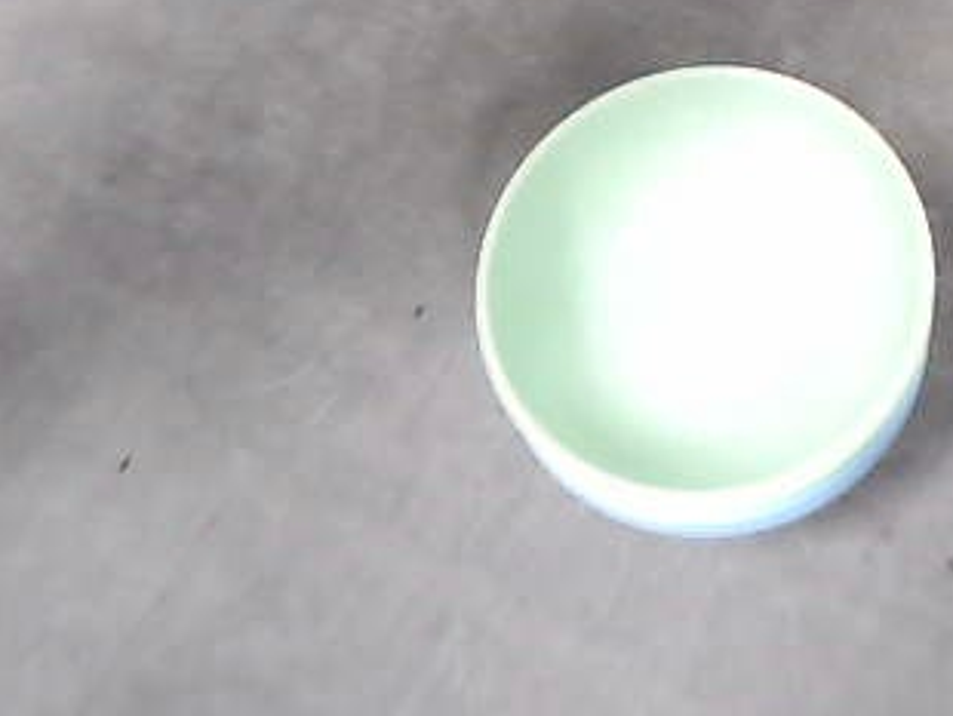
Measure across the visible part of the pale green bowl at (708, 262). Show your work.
Physical size ~ 13.9 cm
Edge pixels: (478, 301), (933, 301)
Size in the image = 933 - 478 = 455 px
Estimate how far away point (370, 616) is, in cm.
47.8
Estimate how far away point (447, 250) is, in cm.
51.7
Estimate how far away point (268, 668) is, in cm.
47.7
